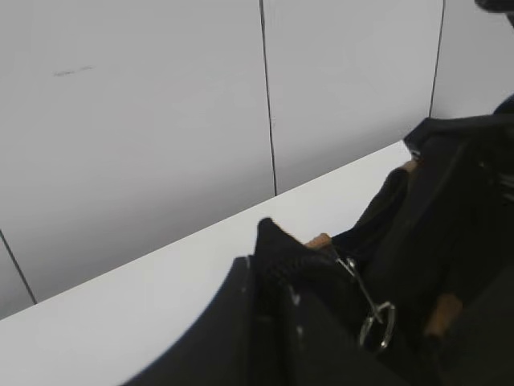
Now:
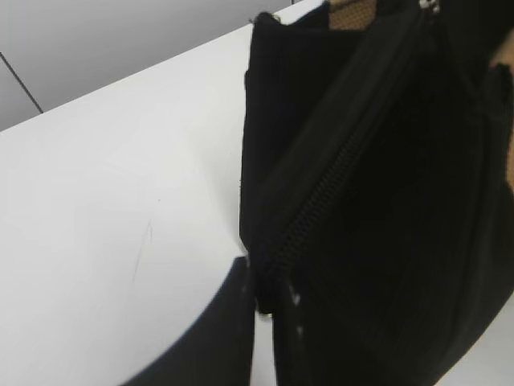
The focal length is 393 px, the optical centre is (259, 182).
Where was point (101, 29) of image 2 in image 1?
[103, 223]
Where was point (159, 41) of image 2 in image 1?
[153, 230]
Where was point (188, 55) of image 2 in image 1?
[178, 245]
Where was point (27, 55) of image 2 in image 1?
[31, 248]
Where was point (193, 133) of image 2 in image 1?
[179, 324]
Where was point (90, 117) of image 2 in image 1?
[81, 309]
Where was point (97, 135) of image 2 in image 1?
[86, 328]
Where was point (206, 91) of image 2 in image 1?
[192, 281]
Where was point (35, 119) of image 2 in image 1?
[28, 311]
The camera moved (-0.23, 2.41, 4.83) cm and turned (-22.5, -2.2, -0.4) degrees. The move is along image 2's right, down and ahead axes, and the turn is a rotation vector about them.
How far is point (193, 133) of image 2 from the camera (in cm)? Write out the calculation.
Match in image 1: (179, 324)
Lens distortion: small
Corrected for the turn = (179, 324) rotated by (22.5, 2.2, 0.4) degrees = (199, 163)
Shift in y = 163 - 133 = 30 px
Pixels from centre = 163 - 182 = -19 px
Depth = (focal length × move down - pixels from centre × move ahead) / shift = (393 × 2.41 - (-19) × 4.83) / 30 = (947.13 - (-91.77)) / 30 = 1038.9 / 30 = 34.6 cm
